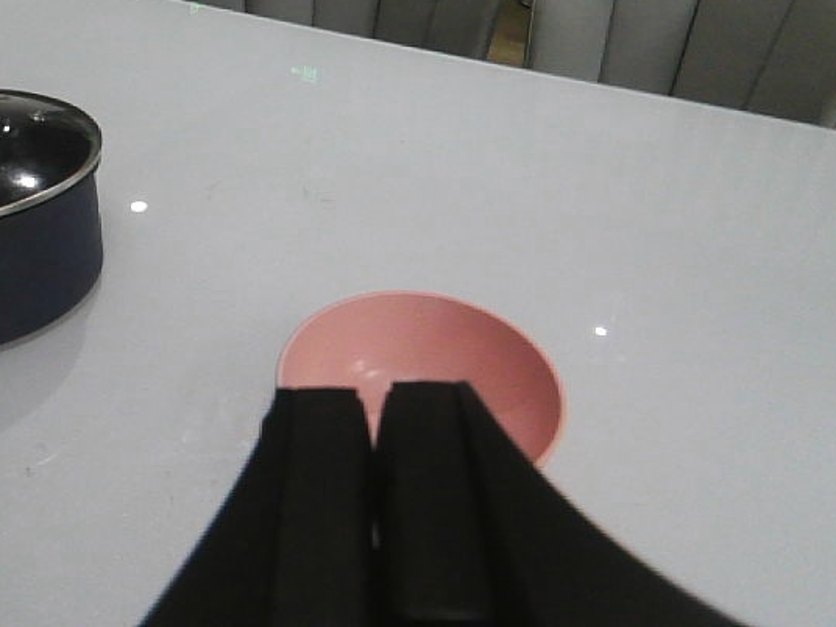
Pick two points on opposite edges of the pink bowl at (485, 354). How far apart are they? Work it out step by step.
Real size ≈ 13.3 cm
Edge pixels: (282, 351), (562, 388)
Size in pixels = √((562 - 282)² + (388 - 351)²) = 282 px
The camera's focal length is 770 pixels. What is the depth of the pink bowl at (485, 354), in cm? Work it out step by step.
Depth = focal length × real size / size in pixels = 770 × 13.3 / 282 = 36.3 cm
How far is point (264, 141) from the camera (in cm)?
68.4
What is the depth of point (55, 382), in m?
0.415
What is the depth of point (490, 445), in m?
0.090
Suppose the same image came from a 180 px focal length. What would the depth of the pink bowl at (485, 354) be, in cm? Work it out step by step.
Depth = focal length × real size / size in pixels = 180 × 13.3 / 282 = 8.5 cm
